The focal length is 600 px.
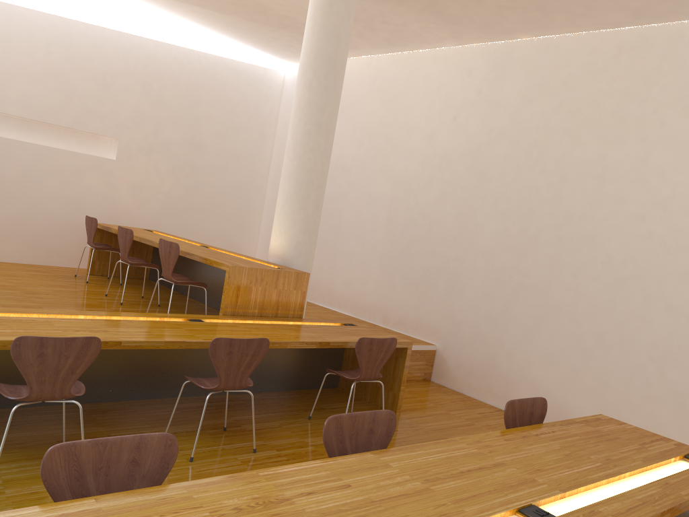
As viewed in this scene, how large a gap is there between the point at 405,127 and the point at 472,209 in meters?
1.42

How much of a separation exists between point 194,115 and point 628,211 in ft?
18.1

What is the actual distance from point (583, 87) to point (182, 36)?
5.15 meters

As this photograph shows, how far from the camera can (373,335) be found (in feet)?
15.4

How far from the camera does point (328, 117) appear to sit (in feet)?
17.6

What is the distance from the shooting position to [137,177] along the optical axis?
24.9 ft

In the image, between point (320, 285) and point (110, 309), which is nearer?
point (110, 309)

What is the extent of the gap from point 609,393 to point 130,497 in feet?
13.8

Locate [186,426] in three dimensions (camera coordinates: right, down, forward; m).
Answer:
(-1.00, 1.06, 3.77)

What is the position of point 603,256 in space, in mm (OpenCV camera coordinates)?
(2132, -14, 4917)

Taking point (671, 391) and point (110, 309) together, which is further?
point (110, 309)

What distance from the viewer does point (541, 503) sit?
203 cm

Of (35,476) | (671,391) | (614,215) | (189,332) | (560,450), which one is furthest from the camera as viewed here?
(614,215)

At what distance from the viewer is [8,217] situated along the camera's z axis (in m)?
6.72

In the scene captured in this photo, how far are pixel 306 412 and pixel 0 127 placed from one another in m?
5.01

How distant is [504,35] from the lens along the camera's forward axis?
5.72 m

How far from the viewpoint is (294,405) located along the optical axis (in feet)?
15.0

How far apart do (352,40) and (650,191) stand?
12.4ft

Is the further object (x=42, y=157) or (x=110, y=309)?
(x=42, y=157)

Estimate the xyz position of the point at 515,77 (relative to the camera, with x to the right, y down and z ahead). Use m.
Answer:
(1.64, -1.73, 5.72)

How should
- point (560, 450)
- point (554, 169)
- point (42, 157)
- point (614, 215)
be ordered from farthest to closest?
point (42, 157)
point (554, 169)
point (614, 215)
point (560, 450)

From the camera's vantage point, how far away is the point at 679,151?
4.55 m

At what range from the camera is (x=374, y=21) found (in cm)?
610
